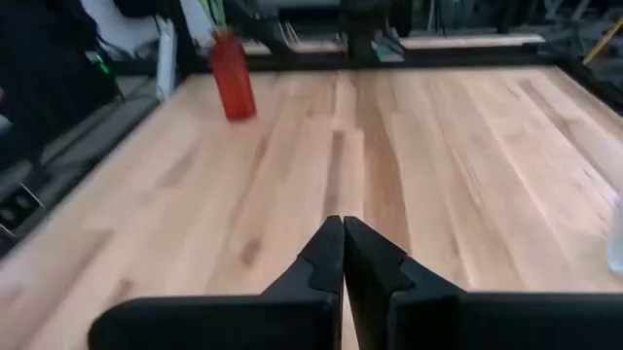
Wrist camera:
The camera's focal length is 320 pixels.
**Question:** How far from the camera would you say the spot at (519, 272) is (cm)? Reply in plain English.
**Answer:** The camera is separated from the spot at (519, 272) by 27.0 centimeters.

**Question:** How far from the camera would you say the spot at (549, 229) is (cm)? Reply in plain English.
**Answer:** The camera is separated from the spot at (549, 229) by 30.2 centimeters.

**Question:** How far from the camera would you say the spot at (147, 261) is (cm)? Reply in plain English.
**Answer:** The camera is separated from the spot at (147, 261) by 30.5 centimeters.

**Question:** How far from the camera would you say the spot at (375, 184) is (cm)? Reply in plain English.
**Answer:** The camera is separated from the spot at (375, 184) by 36.8 centimeters.

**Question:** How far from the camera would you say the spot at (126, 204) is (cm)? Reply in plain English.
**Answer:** The camera is separated from the spot at (126, 204) by 36.9 centimeters.

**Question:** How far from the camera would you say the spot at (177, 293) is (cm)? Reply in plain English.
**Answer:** The camera is separated from the spot at (177, 293) by 27.7 centimeters.

